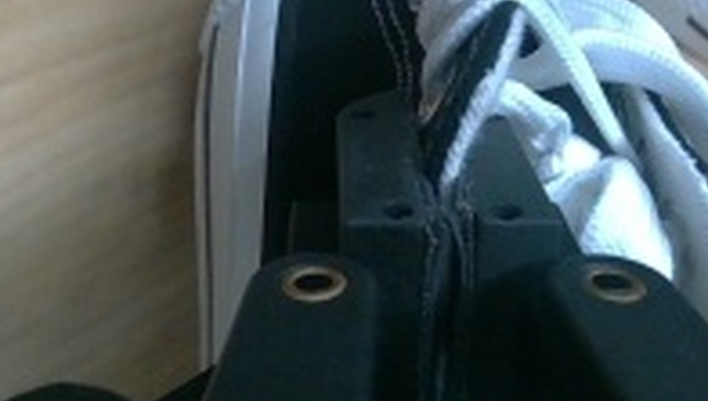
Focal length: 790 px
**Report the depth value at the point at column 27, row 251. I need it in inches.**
Approx. 6.7 in.

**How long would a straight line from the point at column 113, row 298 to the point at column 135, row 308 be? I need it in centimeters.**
Approx. 0.5 cm.

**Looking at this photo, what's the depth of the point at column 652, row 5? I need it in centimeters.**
Approx. 29.8 cm.

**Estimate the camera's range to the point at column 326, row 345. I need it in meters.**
Approx. 0.066 m.

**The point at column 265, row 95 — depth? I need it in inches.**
Approx. 5.0 in.

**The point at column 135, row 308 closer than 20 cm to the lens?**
Yes.

